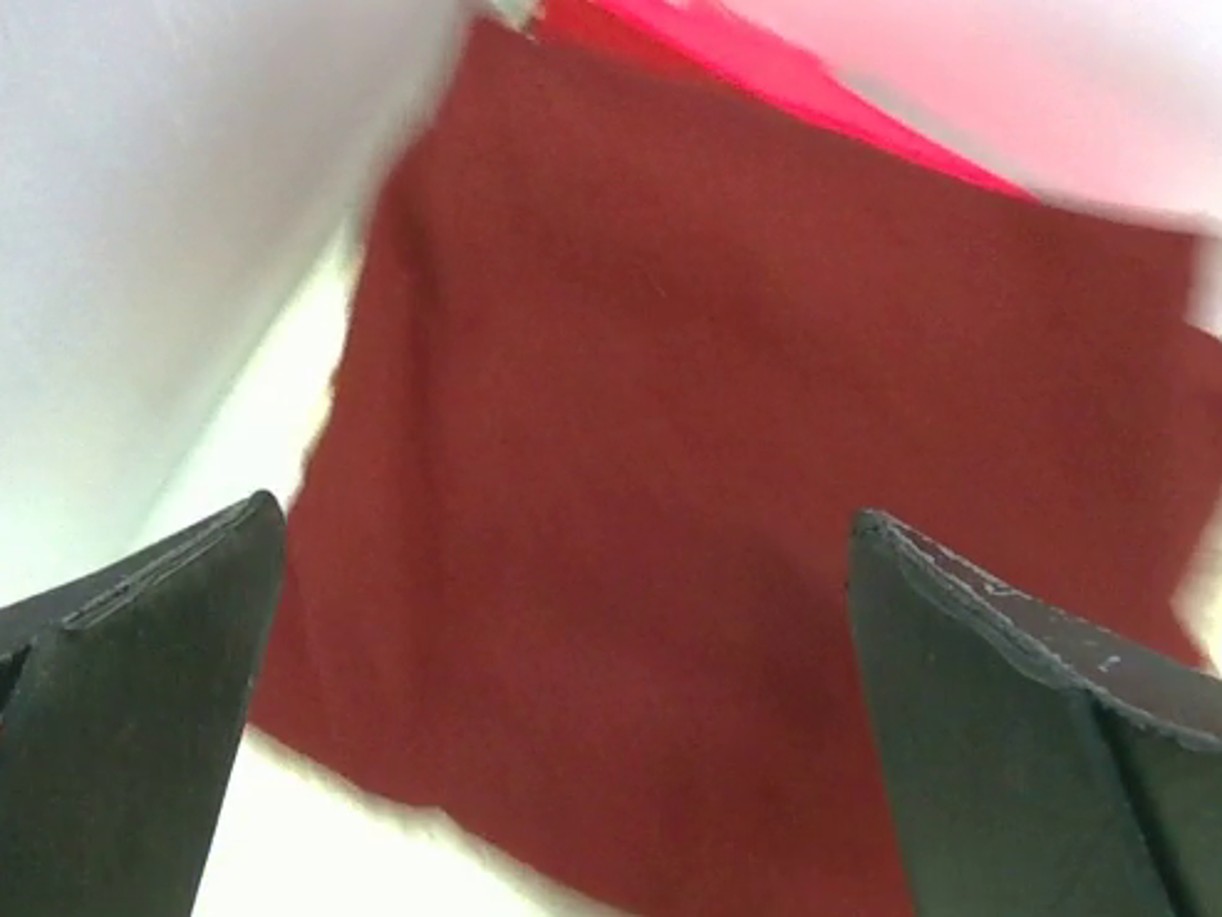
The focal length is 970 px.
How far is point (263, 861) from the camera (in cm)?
34.6
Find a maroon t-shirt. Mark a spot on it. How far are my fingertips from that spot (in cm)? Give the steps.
Where the fingertips would meet: pixel (562, 528), depth ~ 14.9 cm
Maroon t-shirt: pixel (754, 509), depth ~ 28.6 cm
Forward = object depth - fingertip depth = 28.6 - 14.9 = 13.7 cm
Right of the fingertips ~ 5.1 cm
Down from the fingertips ~ 1.1 cm
Total distance = sqrt(forward**2 + right**2 + down**2) = sqrt(13.7**2 + 5.1**2 + 1.1**2) = 14.7 cm
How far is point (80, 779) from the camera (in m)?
0.093
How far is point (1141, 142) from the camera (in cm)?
32.0
